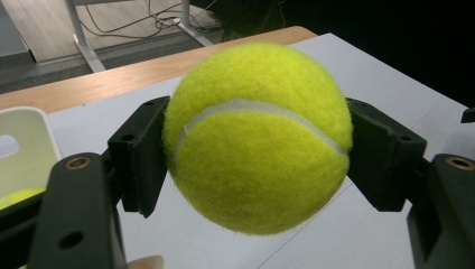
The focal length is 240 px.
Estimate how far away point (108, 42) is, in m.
1.779
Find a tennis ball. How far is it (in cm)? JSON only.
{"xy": [258, 128], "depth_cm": 5.6}
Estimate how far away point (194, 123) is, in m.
0.060
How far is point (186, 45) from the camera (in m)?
1.920
